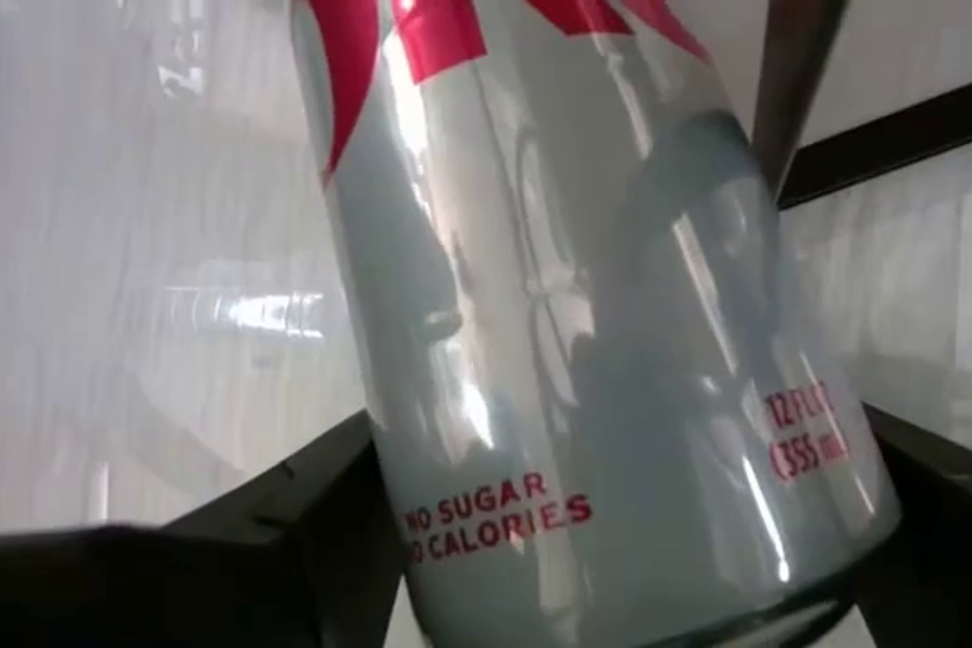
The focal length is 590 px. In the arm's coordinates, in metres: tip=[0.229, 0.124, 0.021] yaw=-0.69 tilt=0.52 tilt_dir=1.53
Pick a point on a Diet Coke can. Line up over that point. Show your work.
Diet Coke can: at (641, 492)
Spot straight below the gripper: (623, 422)
Offset right in the image ≈ 0.013 m
Offset up in the image ≈ -0.001 m
Image right, in the arm's axes = (cos(yaw), sin(yaw)) = (cos(-0.69), sin(-0.69)) = (0.771, -0.637)
Image up, in the arm's axes = (-sin(yaw), cos(yaw)) = (0.637, 0.771)
Move = offset right × image right + offset up × image up = 0.013 × (0.771, -0.637) + (-0.001) × (0.637, 0.771) = (0.009, -0.009) m
Goal = tip + move = (0.229, 0.124) + (0.009, -0.009) = (0.238, 0.115) m
Length of the move = √(0.009² + (-0.009)²) = 0.013 m
Lined up before the move (within 0.02 m)? 0.013 < 0.02, so yes
